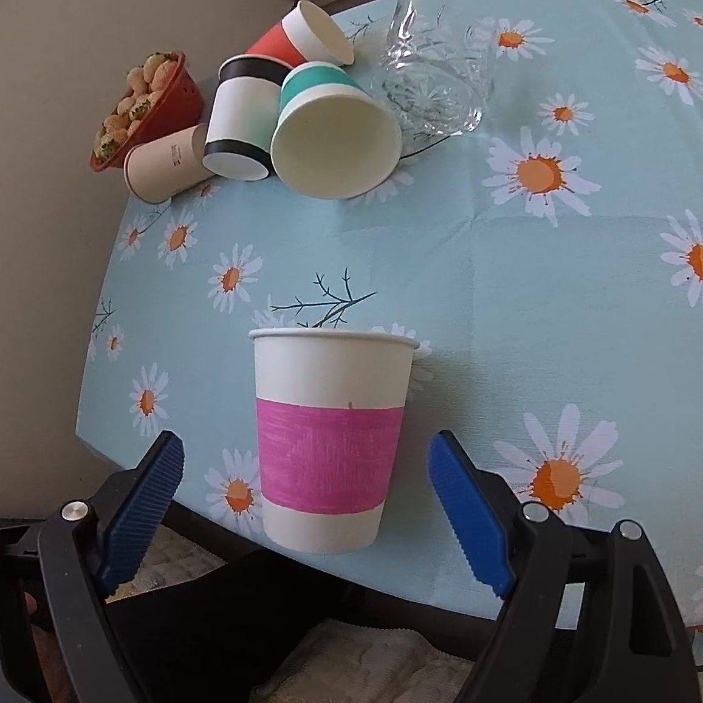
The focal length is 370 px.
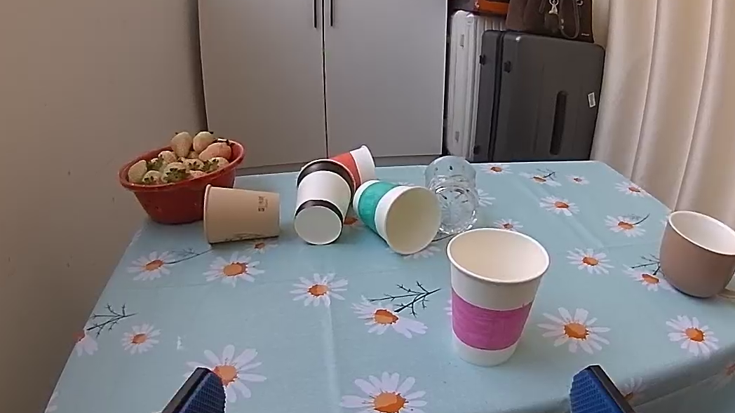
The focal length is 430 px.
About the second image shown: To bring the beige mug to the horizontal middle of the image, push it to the left.
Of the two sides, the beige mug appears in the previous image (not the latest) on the left.
